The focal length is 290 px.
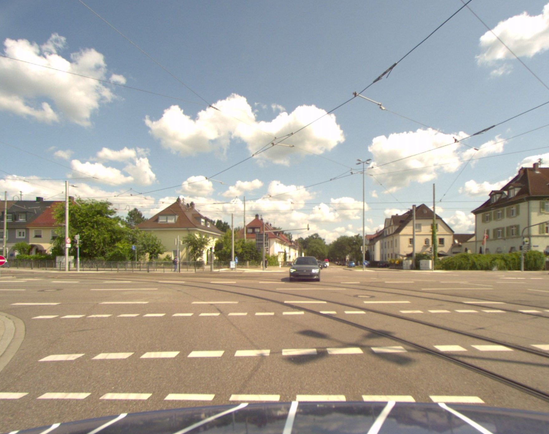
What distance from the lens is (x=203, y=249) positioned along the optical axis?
4273 cm

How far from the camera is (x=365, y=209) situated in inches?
1452

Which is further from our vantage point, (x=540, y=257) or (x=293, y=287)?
(x=540, y=257)

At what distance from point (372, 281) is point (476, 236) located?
4562 centimetres

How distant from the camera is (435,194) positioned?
40678 mm

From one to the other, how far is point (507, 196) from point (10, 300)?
57.9 m

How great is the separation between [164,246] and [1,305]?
3336 centimetres

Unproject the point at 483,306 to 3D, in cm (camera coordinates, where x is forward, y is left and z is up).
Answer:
(806, -647, -274)

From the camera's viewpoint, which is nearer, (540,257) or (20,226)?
(540,257)

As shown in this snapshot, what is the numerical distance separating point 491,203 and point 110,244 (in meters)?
61.1

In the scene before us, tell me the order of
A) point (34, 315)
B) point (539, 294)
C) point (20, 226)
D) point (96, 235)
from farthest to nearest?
point (20, 226) > point (96, 235) > point (539, 294) > point (34, 315)

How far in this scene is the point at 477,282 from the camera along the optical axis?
14.9m

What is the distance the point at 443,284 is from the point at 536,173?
44208 mm

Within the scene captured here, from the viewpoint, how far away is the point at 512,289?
11925 millimetres

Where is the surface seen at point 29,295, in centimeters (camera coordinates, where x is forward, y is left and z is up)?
(1246, 1022, -334)

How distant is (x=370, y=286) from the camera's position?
13.8 metres

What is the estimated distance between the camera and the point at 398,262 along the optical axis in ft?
154

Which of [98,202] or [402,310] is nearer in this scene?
[402,310]

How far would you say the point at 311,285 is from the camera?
14.4 metres

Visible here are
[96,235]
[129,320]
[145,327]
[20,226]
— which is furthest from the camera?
[20,226]

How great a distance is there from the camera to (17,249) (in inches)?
1618

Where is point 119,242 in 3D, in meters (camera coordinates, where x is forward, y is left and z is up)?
(42.03, 21.72, -3.84)

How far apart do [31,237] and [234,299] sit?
51286 mm
